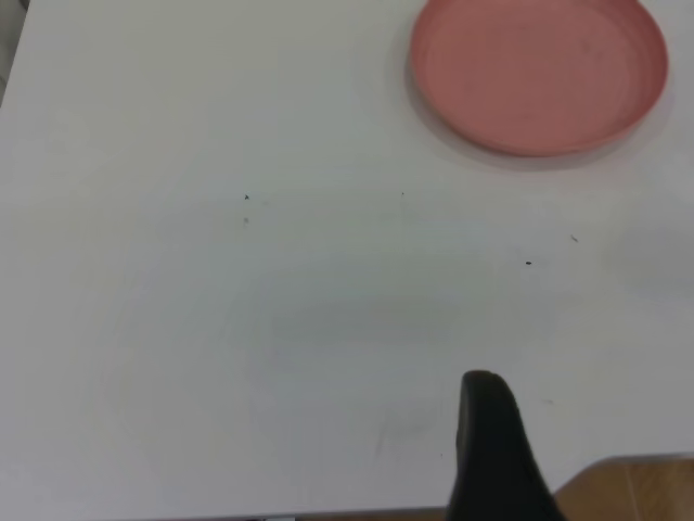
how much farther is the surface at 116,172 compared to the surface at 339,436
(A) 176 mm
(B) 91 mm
B
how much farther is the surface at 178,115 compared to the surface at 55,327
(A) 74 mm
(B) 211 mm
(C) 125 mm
A
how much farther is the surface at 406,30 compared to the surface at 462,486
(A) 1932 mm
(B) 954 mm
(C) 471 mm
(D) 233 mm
C
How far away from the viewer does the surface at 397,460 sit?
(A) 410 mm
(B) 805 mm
A
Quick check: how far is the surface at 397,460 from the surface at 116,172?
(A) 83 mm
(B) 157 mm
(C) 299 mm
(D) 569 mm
C
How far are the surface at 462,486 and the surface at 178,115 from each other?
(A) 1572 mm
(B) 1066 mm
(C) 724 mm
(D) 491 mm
D
